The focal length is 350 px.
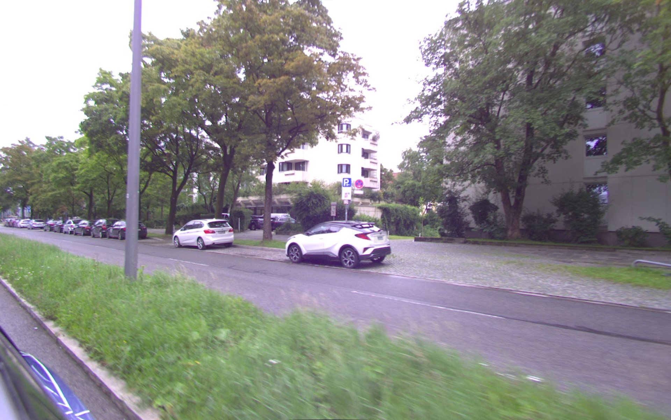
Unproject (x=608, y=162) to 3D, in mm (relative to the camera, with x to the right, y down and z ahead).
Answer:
(12528, -2016, 15698)

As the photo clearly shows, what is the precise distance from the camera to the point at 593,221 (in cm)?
1696

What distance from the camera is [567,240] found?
19.3 meters

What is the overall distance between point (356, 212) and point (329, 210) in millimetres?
2179

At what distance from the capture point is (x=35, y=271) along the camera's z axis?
7.19m

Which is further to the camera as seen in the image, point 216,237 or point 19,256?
point 216,237

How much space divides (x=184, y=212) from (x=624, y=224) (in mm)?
40329

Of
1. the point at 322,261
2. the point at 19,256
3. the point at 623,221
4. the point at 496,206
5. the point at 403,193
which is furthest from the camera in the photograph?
the point at 403,193

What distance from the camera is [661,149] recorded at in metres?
15.6

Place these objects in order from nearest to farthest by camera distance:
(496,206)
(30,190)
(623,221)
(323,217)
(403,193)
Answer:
(623,221), (496,206), (323,217), (403,193), (30,190)

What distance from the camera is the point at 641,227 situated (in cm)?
1599

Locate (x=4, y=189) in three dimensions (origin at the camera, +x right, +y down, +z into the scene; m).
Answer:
(-66.15, -3.80, 70.81)

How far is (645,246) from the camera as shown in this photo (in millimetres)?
15893

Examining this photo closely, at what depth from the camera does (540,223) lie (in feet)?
61.1

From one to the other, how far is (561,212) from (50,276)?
20.6 m

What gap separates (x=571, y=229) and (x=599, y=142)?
7.90m

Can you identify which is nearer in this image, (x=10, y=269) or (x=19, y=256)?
(x=10, y=269)

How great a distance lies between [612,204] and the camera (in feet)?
57.3

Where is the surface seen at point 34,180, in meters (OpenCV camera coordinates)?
(-53.41, -4.98, 62.92)

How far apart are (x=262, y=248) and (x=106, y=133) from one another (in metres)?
16.8

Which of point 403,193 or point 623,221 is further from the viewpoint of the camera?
point 403,193

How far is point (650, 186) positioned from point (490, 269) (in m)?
12.4

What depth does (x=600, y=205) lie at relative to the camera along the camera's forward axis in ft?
55.1
